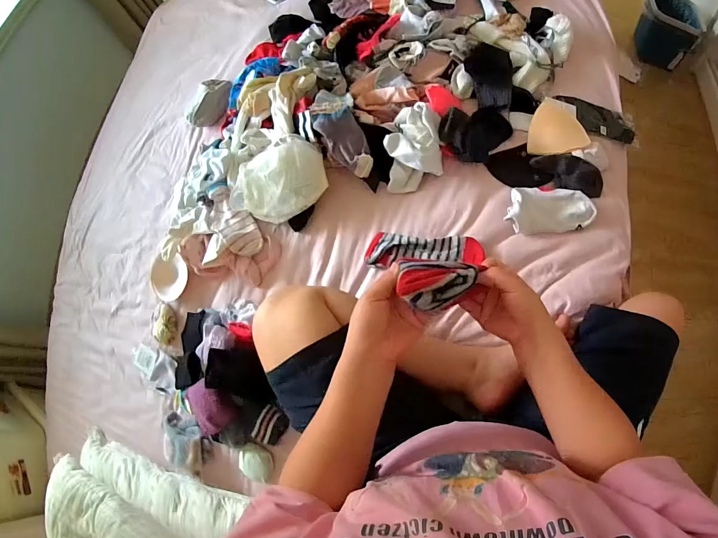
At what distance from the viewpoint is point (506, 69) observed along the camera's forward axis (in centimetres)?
61.3

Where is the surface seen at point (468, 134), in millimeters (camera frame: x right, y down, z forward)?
(184, -236, 601)

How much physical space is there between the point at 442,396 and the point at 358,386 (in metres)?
0.26

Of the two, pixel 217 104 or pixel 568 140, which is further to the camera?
pixel 217 104

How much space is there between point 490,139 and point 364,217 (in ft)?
0.90

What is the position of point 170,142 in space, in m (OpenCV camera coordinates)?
(-0.501, -0.322, 0.848)

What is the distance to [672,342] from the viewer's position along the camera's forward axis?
43.8 cm

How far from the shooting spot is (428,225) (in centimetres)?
63.1

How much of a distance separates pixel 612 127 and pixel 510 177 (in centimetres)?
25.8

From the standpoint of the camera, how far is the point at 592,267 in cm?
53.9

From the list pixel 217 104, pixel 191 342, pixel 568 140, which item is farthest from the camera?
pixel 217 104

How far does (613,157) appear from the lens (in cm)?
57.8

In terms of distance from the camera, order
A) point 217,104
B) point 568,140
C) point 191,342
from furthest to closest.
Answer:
1. point 217,104
2. point 191,342
3. point 568,140

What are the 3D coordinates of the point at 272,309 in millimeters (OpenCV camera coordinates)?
(-128, 59, 542)

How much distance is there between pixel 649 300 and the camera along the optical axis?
1.640ft

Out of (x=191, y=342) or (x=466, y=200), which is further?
(x=191, y=342)

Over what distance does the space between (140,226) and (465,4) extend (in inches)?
37.54

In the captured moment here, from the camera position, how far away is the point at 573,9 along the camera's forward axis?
0.63 metres

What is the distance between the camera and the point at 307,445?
36.4 cm

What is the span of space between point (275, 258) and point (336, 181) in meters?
0.19

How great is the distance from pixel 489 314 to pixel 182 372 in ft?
1.86

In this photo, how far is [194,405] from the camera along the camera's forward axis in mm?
620
